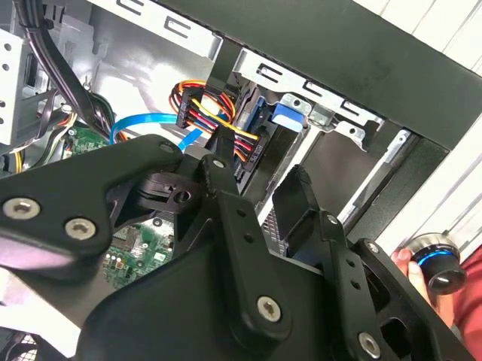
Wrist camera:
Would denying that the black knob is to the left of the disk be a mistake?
no
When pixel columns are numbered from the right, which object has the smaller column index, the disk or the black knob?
the black knob
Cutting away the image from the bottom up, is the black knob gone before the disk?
yes
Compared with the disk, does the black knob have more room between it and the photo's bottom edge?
no
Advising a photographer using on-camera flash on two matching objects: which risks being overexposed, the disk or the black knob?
the disk
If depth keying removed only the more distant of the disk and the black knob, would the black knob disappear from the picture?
yes
